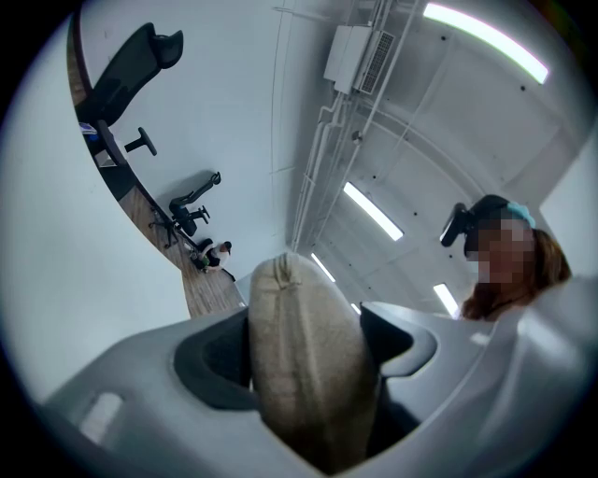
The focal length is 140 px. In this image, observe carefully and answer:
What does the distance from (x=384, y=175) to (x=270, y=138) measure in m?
2.049

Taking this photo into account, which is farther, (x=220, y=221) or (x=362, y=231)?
(x=362, y=231)

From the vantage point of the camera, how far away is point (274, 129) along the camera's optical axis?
1838 mm

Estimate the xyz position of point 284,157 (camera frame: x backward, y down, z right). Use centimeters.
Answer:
(-240.1, -146.6, -40.1)

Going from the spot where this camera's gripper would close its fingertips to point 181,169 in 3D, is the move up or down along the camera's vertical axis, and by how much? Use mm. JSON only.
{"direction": "up", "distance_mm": 929}

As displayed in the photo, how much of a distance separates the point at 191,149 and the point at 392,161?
2971 millimetres

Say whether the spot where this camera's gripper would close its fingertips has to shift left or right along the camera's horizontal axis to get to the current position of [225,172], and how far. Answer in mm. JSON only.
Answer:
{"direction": "left", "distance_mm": 1247}

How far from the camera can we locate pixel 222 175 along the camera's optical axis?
1891mm

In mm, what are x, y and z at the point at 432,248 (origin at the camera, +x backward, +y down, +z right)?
(-2077, 239, 2320)

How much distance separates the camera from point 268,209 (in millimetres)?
3269

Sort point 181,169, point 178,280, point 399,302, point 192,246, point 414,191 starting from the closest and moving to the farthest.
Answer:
point 178,280
point 181,169
point 414,191
point 192,246
point 399,302

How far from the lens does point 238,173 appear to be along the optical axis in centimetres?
205.7

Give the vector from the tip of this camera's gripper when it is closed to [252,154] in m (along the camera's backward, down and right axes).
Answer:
(-1.855, -1.344, -0.851)

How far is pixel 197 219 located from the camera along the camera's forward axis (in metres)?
2.122

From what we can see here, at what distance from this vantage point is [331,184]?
311.0cm

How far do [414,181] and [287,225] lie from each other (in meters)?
3.531

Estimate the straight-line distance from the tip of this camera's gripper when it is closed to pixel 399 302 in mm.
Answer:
4561

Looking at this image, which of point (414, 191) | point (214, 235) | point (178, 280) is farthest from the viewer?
point (214, 235)

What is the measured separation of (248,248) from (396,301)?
4.586 meters

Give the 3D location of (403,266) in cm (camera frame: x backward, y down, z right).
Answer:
(-281.7, 70.4, 222.1)

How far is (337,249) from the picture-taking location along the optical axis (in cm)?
472.1

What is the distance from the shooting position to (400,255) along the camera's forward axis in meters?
2.760

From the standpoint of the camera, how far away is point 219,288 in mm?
2745

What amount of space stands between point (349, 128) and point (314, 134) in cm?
74.6

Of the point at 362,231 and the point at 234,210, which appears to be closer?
the point at 234,210

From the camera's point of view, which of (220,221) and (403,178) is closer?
(403,178)

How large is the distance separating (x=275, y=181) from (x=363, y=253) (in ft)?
9.604
